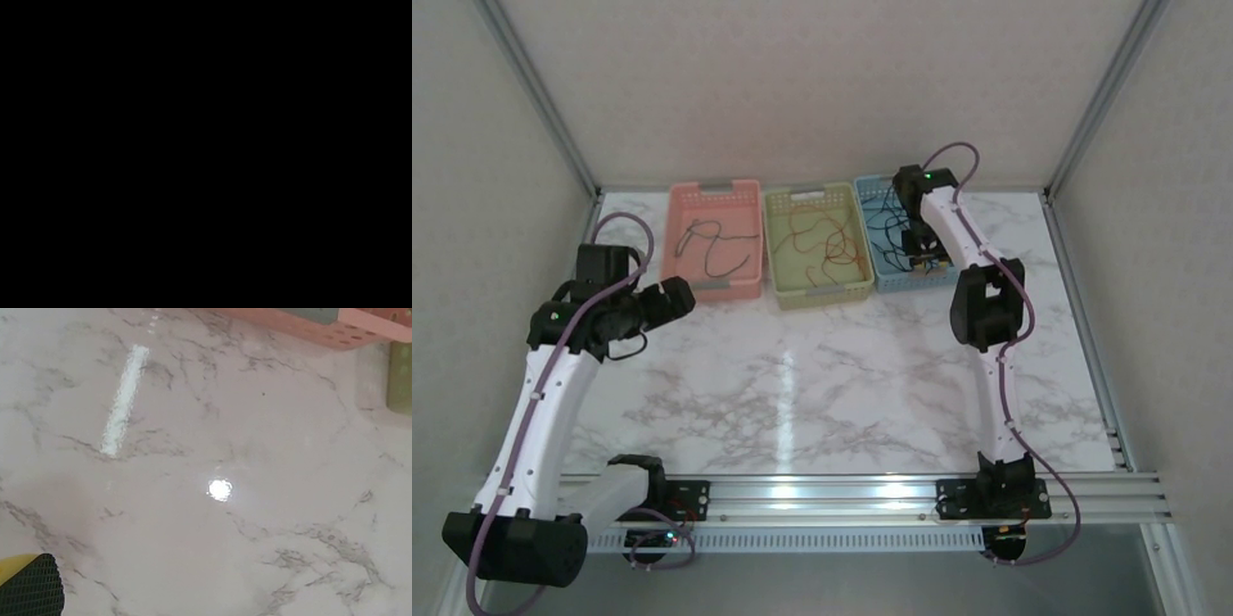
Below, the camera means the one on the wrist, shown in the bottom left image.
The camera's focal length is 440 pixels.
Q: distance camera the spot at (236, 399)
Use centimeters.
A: 32.2 centimeters.
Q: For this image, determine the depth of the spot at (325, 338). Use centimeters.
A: 31.3 centimeters.
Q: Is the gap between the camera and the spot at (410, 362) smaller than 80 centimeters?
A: Yes.
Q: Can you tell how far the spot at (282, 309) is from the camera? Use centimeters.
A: 25.3 centimeters.
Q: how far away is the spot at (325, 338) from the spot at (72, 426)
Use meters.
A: 0.186 meters.
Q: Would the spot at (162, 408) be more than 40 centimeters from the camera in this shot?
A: No.
